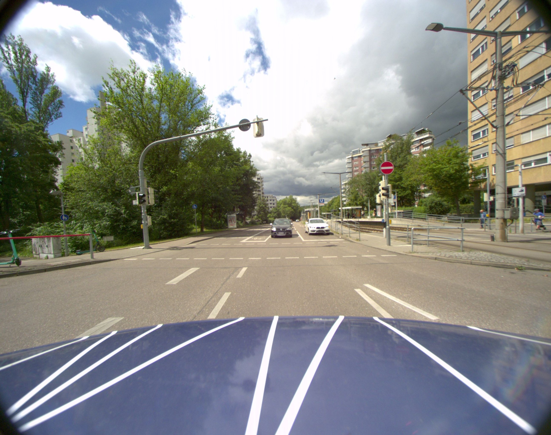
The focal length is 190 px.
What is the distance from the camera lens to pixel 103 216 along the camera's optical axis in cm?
1549

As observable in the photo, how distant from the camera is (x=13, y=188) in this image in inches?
801

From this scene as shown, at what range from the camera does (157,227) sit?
52.3ft

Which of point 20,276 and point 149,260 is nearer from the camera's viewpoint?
point 20,276

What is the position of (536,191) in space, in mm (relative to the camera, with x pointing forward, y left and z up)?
(23403, -31390, 3384)

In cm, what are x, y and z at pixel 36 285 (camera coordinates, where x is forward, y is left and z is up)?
(512, 635, -175)

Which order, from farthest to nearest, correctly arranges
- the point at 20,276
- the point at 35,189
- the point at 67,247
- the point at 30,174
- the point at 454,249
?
the point at 35,189 > the point at 30,174 > the point at 67,247 > the point at 454,249 > the point at 20,276

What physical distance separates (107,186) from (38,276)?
46.2 feet

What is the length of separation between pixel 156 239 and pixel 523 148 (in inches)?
1541

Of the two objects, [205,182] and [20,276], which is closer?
[20,276]

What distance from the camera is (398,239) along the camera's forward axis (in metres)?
12.4

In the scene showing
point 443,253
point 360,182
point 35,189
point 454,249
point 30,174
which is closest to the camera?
point 443,253

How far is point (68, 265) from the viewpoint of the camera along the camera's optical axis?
6.95 metres

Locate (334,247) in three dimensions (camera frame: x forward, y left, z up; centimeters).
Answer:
(1012, -301, -143)

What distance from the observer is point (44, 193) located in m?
20.2

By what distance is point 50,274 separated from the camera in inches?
236

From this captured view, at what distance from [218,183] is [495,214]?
21.1 meters

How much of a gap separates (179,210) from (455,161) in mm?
32283

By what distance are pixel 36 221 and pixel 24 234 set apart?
33.8 ft

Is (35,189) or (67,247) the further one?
(35,189)

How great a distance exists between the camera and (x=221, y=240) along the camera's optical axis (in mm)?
14978

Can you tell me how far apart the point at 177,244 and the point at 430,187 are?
35.5m

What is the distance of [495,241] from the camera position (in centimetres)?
908
